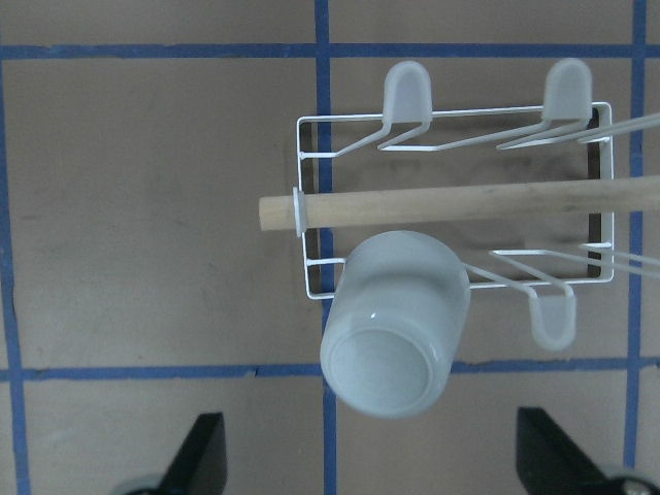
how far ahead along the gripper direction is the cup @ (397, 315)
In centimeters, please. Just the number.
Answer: 5.5
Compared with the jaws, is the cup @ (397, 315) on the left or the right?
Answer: right
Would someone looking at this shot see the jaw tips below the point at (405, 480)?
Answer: no
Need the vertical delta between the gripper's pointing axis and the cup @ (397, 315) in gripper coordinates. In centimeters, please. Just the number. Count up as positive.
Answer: +2.2
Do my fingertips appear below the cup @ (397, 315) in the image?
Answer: yes
